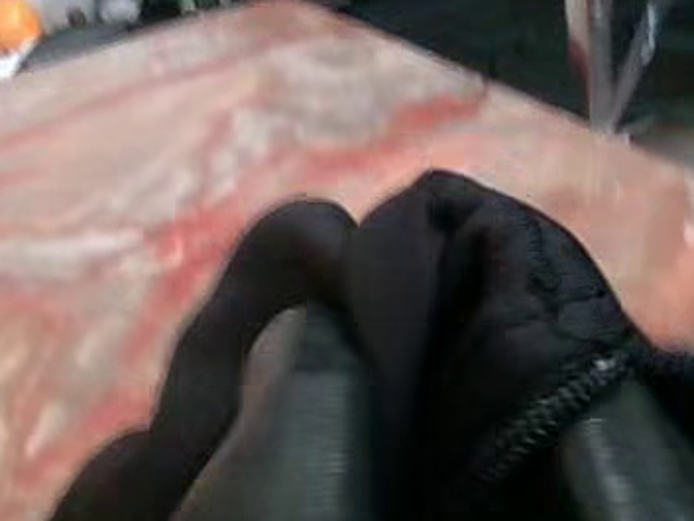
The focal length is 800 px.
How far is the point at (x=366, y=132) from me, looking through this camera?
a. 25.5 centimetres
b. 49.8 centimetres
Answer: b
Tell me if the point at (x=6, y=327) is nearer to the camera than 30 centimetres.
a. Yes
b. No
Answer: b
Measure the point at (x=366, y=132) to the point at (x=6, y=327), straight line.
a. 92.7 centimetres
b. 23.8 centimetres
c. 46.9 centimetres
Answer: b
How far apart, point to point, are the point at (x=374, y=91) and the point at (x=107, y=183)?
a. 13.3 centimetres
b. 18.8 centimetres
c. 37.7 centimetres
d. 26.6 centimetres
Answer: b
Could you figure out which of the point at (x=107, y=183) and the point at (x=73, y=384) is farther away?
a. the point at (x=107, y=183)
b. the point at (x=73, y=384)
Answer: a
